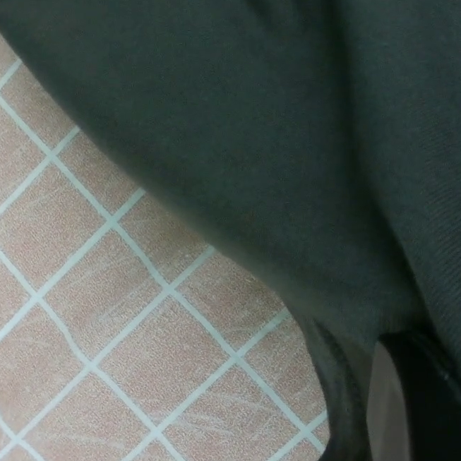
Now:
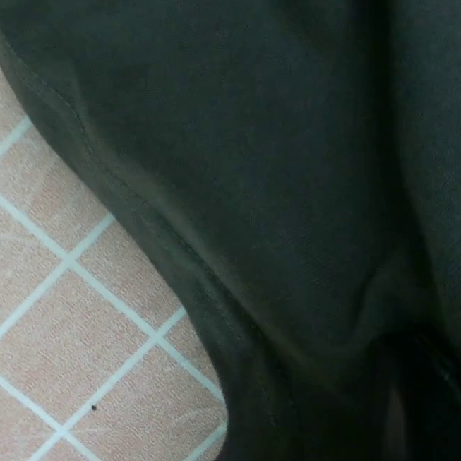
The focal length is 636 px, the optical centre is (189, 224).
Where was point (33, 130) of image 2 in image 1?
[285, 323]
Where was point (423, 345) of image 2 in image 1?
on the gripper
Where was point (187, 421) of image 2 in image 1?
out of view
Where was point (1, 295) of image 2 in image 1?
[247, 453]
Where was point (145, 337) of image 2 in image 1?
out of view
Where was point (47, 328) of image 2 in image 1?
out of view
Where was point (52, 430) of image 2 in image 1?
out of view
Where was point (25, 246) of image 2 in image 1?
[270, 414]
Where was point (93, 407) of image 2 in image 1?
out of view
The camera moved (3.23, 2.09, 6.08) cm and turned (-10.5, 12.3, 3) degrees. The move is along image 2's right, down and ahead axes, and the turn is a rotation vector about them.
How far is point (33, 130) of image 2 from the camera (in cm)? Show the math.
Same point in image 1: (285, 323)
Lens distortion: small
Corrected for the turn = (285, 323) rotated by (10.5, -12.3, -3) degrees = (149, 203)
Shift in x = 149 − 33 = 116 px
Pixels from centre = 149 − 189 = -40 px
Depth = (focal length × move right − pixels from centre × move ahead) ÷ shift = (636 × 3.23 − (-40) × 6.08) ÷ 116 = (2054.28 − (-243.2)) ÷ 116 = 2297.48 ÷ 116 = 19.8 cm
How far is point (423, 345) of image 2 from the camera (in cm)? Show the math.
Same point in image 1: it moves with the camera, so can't triangulate
Depth by eye ≈ 10.8 cm
